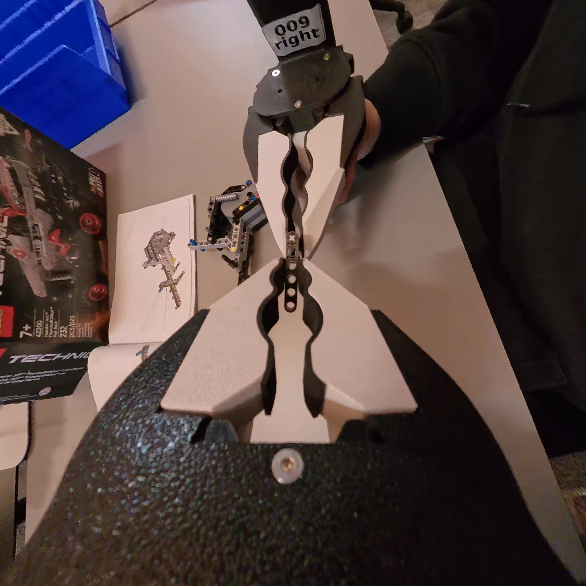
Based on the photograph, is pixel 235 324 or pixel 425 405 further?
pixel 235 324

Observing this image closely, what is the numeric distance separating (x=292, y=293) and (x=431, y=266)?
7.03 inches

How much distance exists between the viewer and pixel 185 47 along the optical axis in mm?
398

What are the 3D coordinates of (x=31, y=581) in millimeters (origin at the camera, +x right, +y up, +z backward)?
(-40, -44, -40)

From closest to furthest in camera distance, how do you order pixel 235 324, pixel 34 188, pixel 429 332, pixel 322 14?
pixel 235 324, pixel 322 14, pixel 429 332, pixel 34 188

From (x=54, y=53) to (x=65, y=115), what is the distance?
90mm

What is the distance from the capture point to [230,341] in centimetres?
8.3

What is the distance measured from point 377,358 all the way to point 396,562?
0.147ft

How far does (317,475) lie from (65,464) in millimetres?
444

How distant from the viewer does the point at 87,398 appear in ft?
1.099

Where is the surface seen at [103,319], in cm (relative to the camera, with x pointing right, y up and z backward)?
(-25.1, -3.5, -33.9)

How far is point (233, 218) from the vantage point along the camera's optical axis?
0.894ft

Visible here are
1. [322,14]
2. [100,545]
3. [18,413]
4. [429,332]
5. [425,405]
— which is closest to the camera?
[100,545]

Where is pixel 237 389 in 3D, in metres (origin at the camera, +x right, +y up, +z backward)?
(-0.015, -0.026, -0.068)

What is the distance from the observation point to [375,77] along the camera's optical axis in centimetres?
22.5

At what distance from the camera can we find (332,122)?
0.574ft

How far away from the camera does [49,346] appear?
277mm

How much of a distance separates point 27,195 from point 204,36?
0.347 m

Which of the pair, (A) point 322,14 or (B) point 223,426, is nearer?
(B) point 223,426

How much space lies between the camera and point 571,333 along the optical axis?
0.199 meters

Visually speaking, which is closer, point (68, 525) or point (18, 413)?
point (68, 525)

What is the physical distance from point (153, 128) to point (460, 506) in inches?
19.96

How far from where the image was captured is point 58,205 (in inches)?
12.34
